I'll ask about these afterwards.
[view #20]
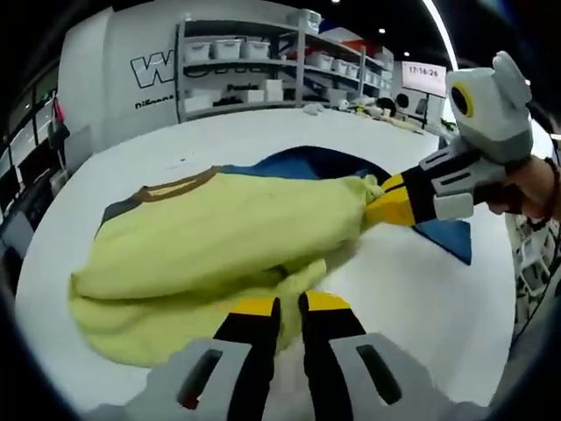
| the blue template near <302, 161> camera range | 26.4 centimetres |
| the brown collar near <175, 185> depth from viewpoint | 23.9 centimetres |
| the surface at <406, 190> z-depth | 12.2 centimetres |
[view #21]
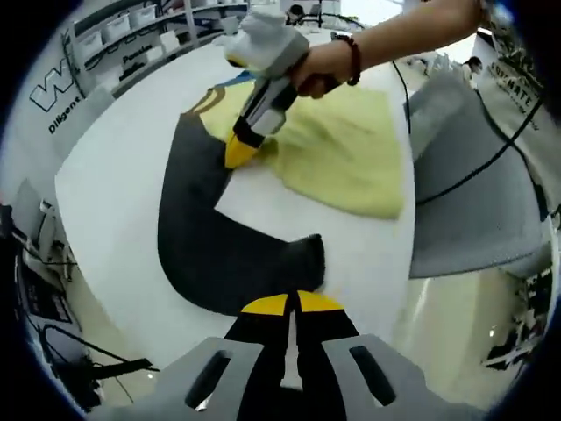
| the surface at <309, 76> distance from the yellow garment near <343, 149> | 11.8 centimetres |
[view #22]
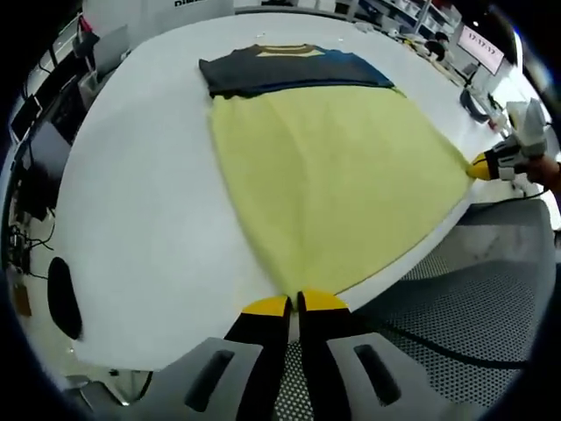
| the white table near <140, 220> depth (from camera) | 13.6 centimetres |
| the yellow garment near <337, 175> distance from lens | 17.0 centimetres |
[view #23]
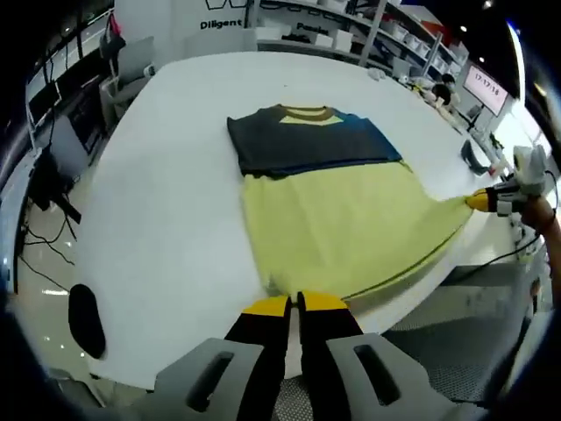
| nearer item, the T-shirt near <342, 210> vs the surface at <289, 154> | the T-shirt near <342, 210> |
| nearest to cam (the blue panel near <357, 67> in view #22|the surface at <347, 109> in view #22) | the surface at <347, 109> in view #22 |
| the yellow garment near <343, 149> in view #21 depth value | 25.1 centimetres |
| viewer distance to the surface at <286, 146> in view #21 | 25.3 centimetres |
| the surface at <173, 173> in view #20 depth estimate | 28.1 centimetres |
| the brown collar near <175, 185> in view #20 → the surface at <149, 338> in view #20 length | 21.3 centimetres |
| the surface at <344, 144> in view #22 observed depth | 18.6 centimetres |
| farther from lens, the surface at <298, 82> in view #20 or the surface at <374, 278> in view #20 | the surface at <298, 82> in view #20 |
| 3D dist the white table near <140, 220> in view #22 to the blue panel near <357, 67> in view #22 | 43.0 centimetres |
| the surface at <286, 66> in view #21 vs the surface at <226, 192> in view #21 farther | the surface at <226, 192> in view #21 |
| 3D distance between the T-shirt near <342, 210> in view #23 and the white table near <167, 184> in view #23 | 25.5 centimetres |
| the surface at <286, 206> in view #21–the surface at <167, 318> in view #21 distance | 19.4 centimetres |
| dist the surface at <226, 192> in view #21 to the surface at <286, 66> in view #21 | 16.0 centimetres |
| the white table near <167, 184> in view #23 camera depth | 23.5 centimetres |
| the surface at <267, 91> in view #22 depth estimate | 20.8 centimetres |
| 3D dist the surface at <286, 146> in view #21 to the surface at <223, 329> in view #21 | 24.2 centimetres |
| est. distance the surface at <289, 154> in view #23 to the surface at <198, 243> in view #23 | 18.8 centimetres |
